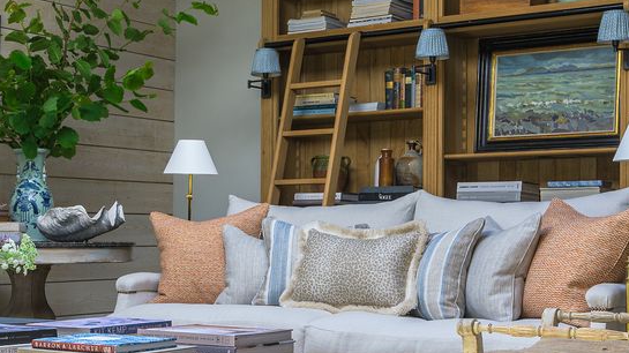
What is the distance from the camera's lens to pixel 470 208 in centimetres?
422

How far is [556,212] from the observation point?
394cm

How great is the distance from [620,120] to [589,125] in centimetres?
25

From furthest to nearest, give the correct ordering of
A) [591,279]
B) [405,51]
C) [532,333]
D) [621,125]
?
[405,51], [621,125], [591,279], [532,333]

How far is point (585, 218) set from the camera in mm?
3827

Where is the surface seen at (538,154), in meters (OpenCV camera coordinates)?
(1.08, -0.10, 5.52)

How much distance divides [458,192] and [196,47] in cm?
211

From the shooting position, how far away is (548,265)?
376cm

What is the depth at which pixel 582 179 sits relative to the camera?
5.64 metres

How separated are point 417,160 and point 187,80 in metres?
1.68

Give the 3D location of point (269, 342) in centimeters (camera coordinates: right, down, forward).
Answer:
(-11, 39, 263)

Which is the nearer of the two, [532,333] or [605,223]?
[532,333]

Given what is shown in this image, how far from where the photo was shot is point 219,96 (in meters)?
6.72

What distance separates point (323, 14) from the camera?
19.9 feet

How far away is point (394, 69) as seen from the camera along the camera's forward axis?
6035 millimetres

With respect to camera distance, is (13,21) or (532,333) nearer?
(532,333)

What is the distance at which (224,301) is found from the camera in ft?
14.4

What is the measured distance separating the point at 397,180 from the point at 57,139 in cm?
181

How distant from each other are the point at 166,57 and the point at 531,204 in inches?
129

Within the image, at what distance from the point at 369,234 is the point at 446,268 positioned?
0.34 meters

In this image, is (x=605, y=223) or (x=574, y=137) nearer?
(x=605, y=223)

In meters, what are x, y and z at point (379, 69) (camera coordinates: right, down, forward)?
(0.35, -0.59, 6.31)

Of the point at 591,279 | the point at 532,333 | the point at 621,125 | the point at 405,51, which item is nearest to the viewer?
the point at 532,333
